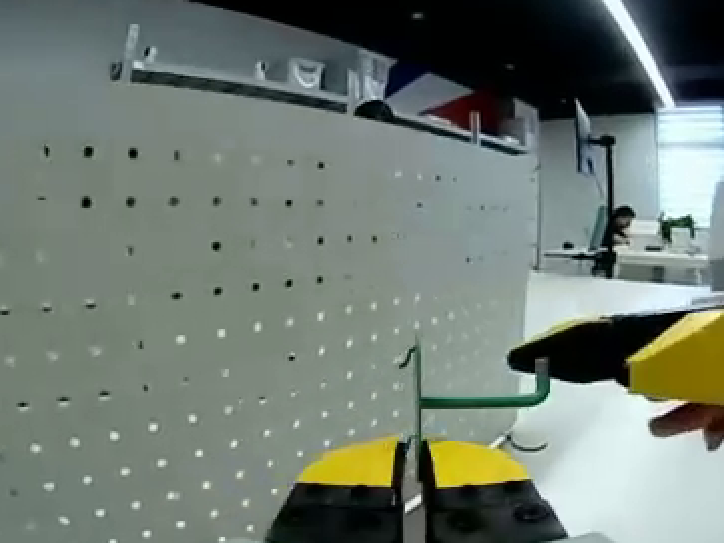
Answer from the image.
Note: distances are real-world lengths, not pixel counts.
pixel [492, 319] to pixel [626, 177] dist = 559 cm
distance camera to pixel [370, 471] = 9 cm
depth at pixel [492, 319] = 46 cm
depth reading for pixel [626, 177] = 475 cm
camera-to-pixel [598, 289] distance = 151 cm
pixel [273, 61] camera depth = 284 cm
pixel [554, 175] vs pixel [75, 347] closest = Pixel [75, 347]
